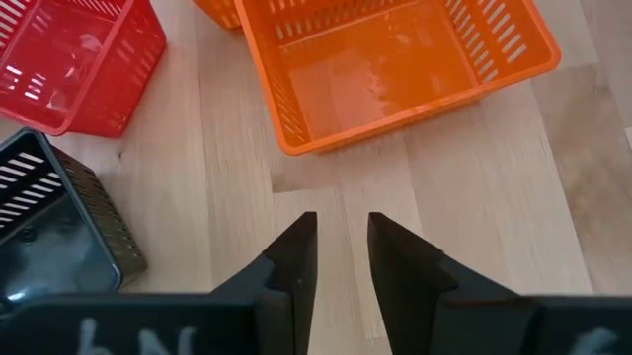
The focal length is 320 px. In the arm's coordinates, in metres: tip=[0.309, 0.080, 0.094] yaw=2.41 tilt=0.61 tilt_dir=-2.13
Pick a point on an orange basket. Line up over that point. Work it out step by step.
Orange basket: at (369, 64)
Where the gripper would land: (351, 242)
Gap right in the image ≈ 0.017 m
Gap up in the image ≈ 0.124 m
Image right, in the arm's axes = (cos(yaw), sin(yaw)) = (cos(2.41), sin(2.41)) = (-0.744, 0.668)
Image up, in the arm's axes = (-sin(yaw), cos(yaw)) = (-0.668, -0.744)
Move = gap right × image right + gap up × image up = 0.017 × (-0.744, 0.668) + 0.124 × (-0.668, -0.744) = (-0.095, -0.081) m
New position = tip + move = (0.309, 0.080) + (-0.095, -0.081) = (0.214, -0.001) m
Distance to move = √((-0.095)² + (-0.081)²) = 0.125 m
Already lined up (within 0.02 m)? 0.125 ≥ 0.02, so no
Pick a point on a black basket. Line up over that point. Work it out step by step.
Black basket: at (69, 249)
Where the gripper would land: (351, 242)
Gap right in the image ≈ -0.195 m
Gap up in the image ≈ -0.004 m
Image right, in the arm's axes = (cos(yaw), sin(yaw)) = (cos(2.41), sin(2.41)) = (-0.744, 0.668)
Image up, in the arm's axes = (-sin(yaw), cos(yaw)) = (-0.668, -0.744)
Move = gap right × image right + gap up × image up = -0.195 × (-0.744, 0.668) + (-0.004) × (-0.668, -0.744) = (0.148, -0.127) m
New position = tip + move = (0.309, 0.080) + (0.148, -0.127) = (0.457, -0.047) m
Distance to move = √(0.148² + (-0.127)²) = 0.195 m
Already lined up (within 0.02 m)? 0.195 ≥ 0.02, so no
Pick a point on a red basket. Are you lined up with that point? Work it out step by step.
Red basket: at (82, 45)
Where the gripper would land: (351, 242)
Gap right in the image ≈ -0.202 m
Gap up in the image ≈ 0.150 m
Image right, in the arm's axes = (cos(yaw), sin(yaw)) = (cos(2.41), sin(2.41)) = (-0.744, 0.668)
Image up, in the arm's axes = (-sin(yaw), cos(yaw)) = (-0.668, -0.744)
Move = gap right × image right + gap up × image up = -0.202 × (-0.744, 0.668) + 0.150 × (-0.668, -0.744) = (0.050, -0.247) m
New position = tip + move = (0.309, 0.080) + (0.050, -0.247) = (0.359, -0.167) m
Distance to move = √(0.050² + (-0.247)²) = 0.252 m
Lined up (within 0.02 m)? 0.252 ≥ 0.02, so no
